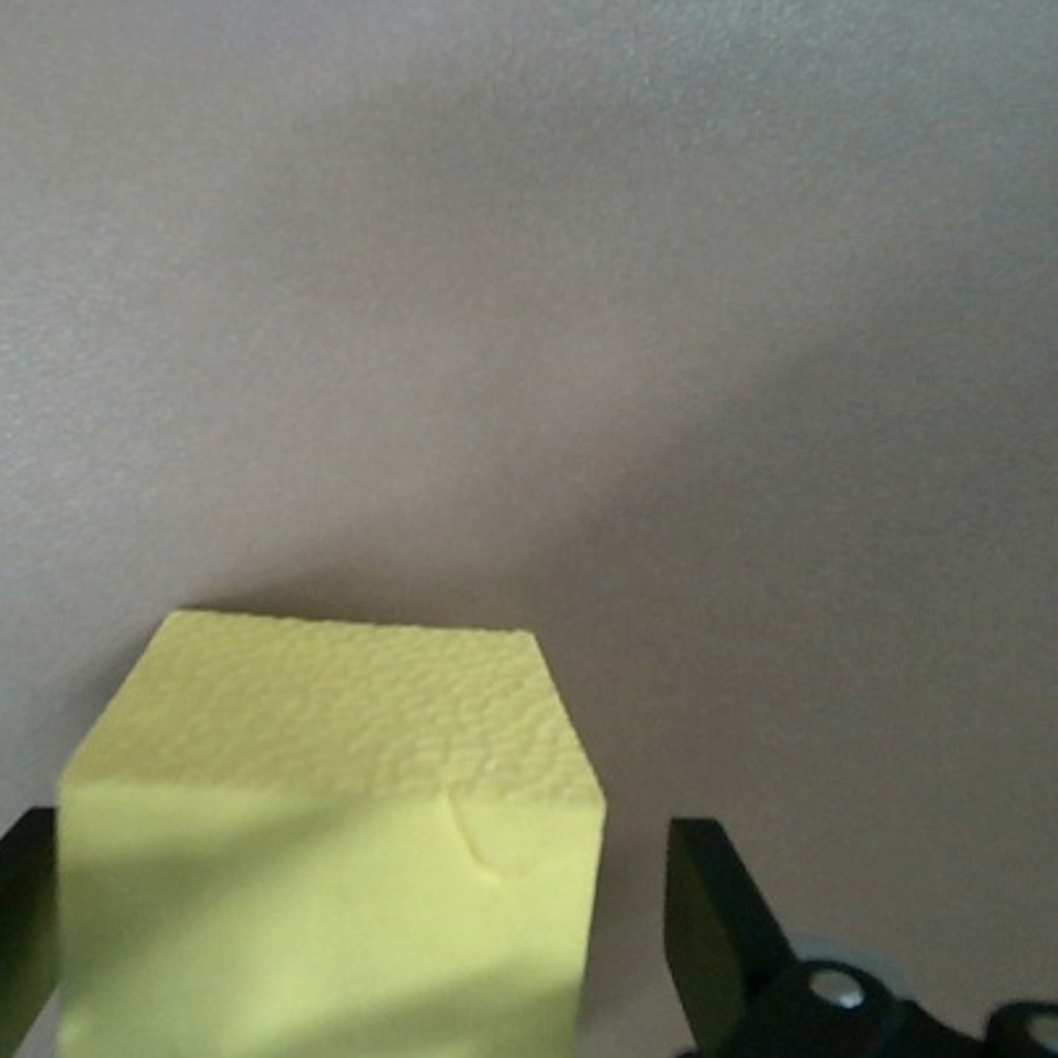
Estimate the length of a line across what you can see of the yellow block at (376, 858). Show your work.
Actual size ≈ 5.9 cm
Edges: (61, 858), (597, 858)
Size in the image = 597 - 61 = 536 px
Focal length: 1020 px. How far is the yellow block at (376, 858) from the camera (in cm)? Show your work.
Depth = focal length * actual size / size in the image = 1020 * 5.9 / 536 = 11.2 cm
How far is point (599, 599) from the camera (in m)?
0.169
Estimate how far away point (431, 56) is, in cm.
15.1
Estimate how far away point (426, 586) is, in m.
0.167
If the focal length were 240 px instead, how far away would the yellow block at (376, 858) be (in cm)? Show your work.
Depth = focal length * actual size / size in the image = 240 * 5.9 / 536 = 2.6 cm
